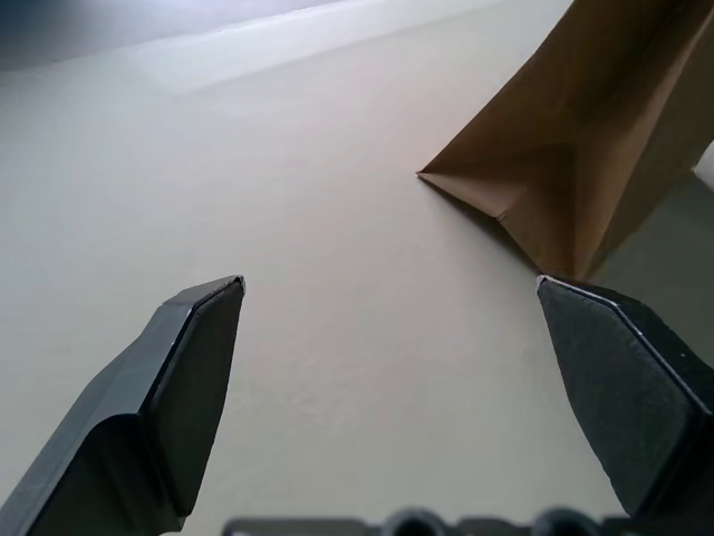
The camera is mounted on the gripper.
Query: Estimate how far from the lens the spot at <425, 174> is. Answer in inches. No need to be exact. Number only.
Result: 9
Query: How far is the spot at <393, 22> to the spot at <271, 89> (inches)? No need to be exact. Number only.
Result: 6
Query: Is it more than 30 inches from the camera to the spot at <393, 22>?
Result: no
